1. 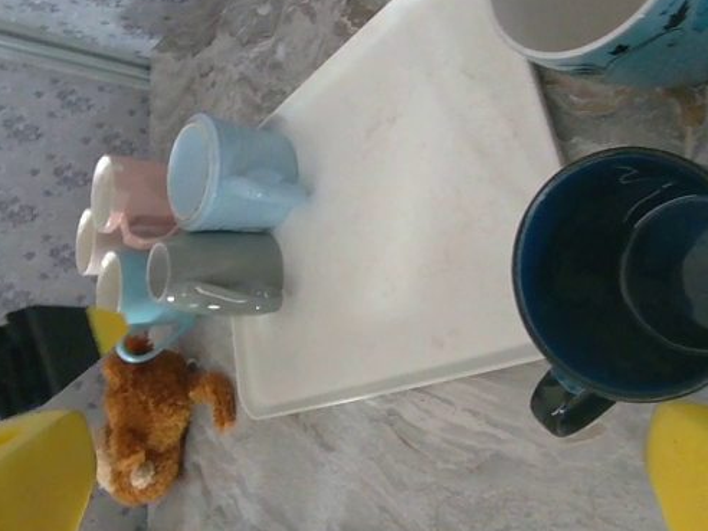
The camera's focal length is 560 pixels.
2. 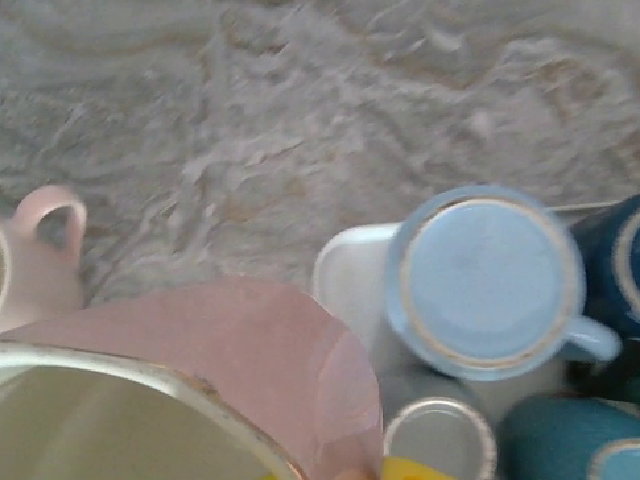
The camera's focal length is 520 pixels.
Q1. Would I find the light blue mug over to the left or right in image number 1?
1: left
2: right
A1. 1

